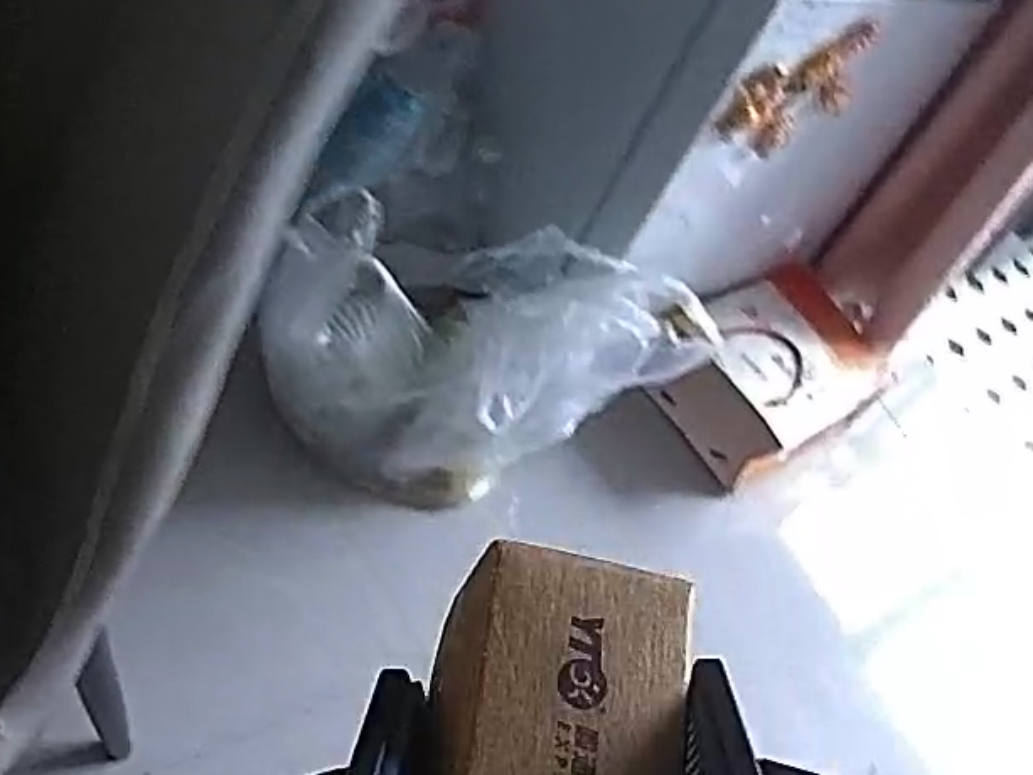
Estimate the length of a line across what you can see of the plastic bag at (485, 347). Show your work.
True size ≈ 25.5 cm
Edges: (455, 503), (505, 246)
Size in pixels = √((505 − 455)² + (503 − 246)²) = 262 px
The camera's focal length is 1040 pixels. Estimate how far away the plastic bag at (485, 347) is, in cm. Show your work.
Distance = focal length × true size ÷ size in pixels = 1040 × 25.5 ÷ 262 = 101.2 cm
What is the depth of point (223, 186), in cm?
22.9
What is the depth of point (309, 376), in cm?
91.6
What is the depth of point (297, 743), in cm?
83.6
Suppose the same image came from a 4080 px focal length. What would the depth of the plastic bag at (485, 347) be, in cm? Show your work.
Distance = focal length × true size ÷ size in pixels = 4080 × 25.5 ÷ 262 = 397.1 cm
